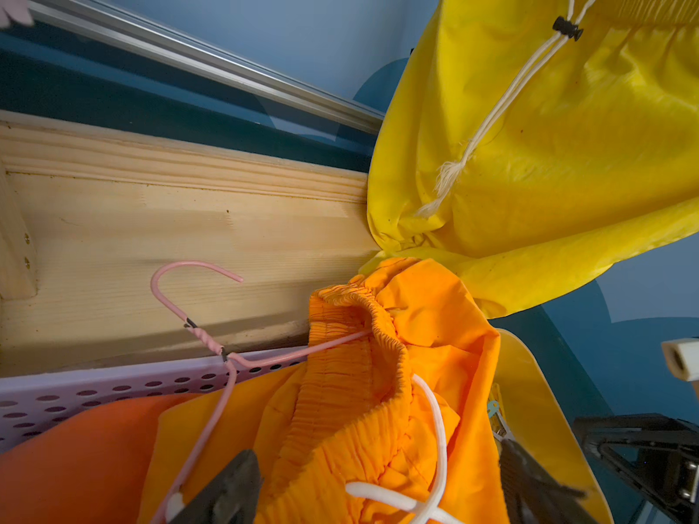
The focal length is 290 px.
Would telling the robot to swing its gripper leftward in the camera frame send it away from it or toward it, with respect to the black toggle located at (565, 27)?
away from it
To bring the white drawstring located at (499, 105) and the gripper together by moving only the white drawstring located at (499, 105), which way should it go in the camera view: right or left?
left
